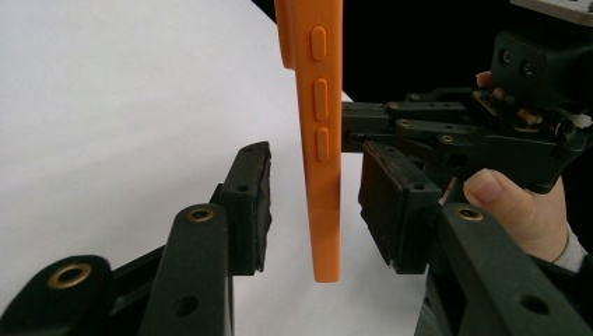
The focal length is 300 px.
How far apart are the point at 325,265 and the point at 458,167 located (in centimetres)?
8.6

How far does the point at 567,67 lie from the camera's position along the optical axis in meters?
0.137

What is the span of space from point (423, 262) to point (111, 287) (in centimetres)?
7.7

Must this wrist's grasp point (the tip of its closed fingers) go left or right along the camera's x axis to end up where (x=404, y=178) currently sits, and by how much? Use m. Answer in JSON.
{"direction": "right", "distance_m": 0.020}

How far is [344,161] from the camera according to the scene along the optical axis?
1.261 ft

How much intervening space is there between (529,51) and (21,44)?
333mm

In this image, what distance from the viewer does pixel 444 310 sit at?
0.226 ft

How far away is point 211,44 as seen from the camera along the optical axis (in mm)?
380

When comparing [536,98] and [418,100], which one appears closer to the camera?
[536,98]

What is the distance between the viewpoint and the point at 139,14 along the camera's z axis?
334mm

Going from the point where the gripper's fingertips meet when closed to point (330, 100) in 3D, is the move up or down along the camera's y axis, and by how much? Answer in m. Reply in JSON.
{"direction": "up", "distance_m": 0.022}

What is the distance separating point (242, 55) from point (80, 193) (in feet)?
0.924

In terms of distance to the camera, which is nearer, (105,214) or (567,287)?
(567,287)

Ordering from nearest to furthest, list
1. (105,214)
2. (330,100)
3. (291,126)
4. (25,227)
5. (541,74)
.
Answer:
(330,100) → (541,74) → (25,227) → (105,214) → (291,126)

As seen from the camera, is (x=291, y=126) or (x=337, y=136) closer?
(x=337, y=136)

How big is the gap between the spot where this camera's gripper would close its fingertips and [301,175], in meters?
0.207

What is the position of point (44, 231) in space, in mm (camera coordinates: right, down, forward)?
(-137, 35, 164)

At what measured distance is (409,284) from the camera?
0.995ft

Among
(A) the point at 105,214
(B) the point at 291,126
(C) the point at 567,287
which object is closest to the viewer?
(C) the point at 567,287

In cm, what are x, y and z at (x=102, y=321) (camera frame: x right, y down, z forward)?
(-3.5, 2.8, 5.5)

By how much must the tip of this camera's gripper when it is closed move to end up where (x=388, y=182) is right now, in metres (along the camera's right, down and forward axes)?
(0.017, 0.002, -0.024)

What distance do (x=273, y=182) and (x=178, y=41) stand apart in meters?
0.201

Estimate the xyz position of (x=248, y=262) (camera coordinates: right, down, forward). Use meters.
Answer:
(-0.013, 0.025, 0.082)

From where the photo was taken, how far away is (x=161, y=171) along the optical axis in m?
0.228

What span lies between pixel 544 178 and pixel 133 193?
24.4 centimetres

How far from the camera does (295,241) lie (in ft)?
0.849

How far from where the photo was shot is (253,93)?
36.4 centimetres
